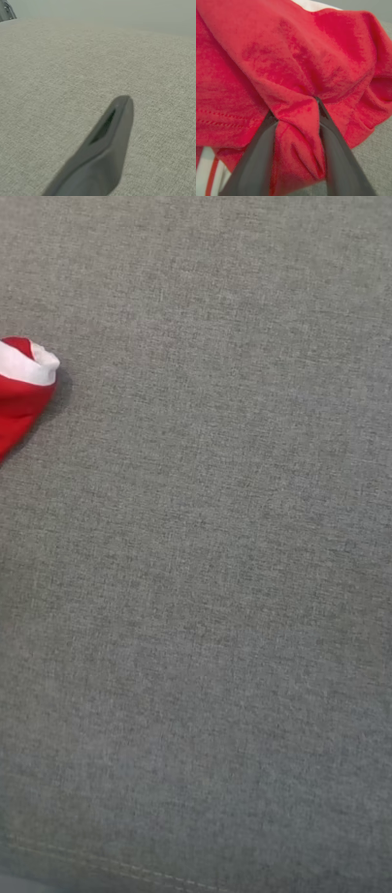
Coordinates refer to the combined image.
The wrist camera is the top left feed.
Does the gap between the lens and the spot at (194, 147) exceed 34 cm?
no
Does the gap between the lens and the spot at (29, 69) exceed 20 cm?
yes
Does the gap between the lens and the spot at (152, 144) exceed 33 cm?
no
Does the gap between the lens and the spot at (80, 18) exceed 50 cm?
yes
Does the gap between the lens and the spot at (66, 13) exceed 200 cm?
no
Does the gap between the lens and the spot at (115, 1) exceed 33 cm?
yes
